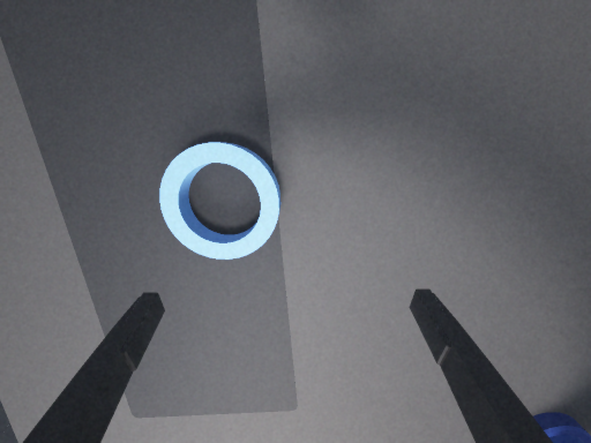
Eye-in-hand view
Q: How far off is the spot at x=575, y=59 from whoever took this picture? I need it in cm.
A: Roughly 22.3 cm.
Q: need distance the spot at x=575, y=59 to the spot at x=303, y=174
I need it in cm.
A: Somewhere around 25.3 cm.
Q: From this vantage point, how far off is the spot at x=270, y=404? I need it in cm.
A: I'd estimate 34.0 cm.
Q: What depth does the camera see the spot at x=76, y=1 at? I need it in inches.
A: The depth is 8.5 in.
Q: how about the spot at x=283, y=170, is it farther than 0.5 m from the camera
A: Nope.
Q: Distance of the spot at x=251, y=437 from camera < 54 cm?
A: Yep.
